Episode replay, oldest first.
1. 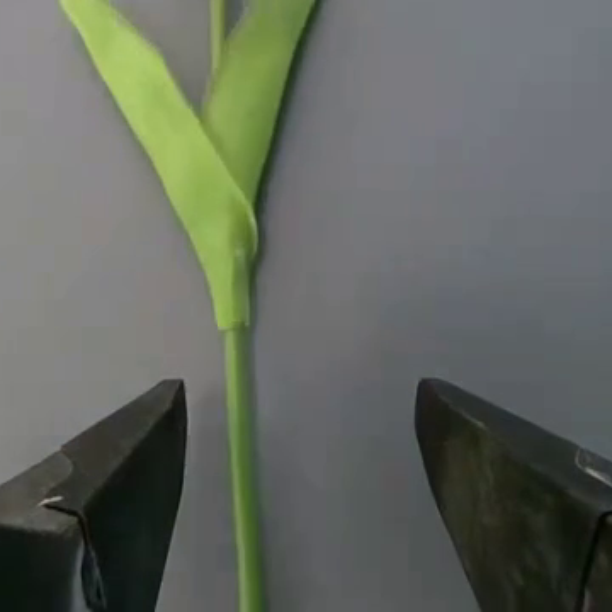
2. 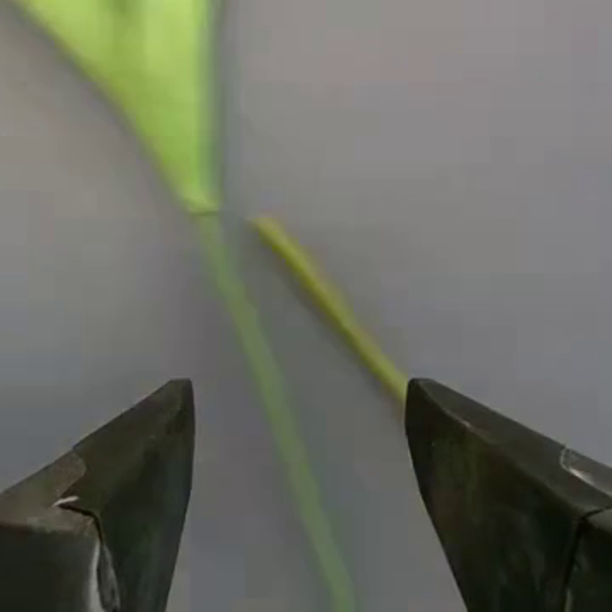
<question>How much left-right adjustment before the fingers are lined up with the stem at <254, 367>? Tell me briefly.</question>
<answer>About 0.4 inches left, I think.</answer>
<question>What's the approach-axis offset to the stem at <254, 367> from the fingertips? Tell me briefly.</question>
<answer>Roughly 1.8 inches ahead of the tips.</answer>
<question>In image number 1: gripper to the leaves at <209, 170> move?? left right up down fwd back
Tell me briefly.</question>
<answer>Approximately 0.8 inches left, 1.7 inches up and 1.4 inches forward.</answer>
